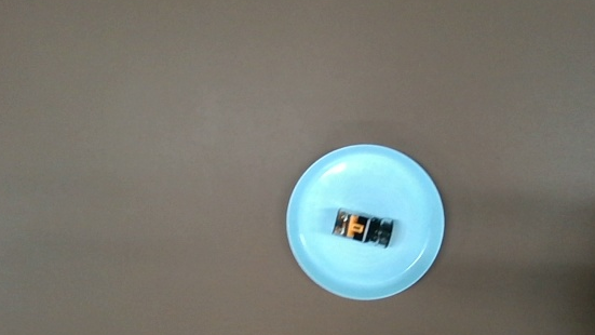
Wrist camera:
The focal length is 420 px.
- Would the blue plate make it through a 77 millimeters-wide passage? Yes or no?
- No.
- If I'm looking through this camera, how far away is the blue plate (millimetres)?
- Roughly 501 millimeters.
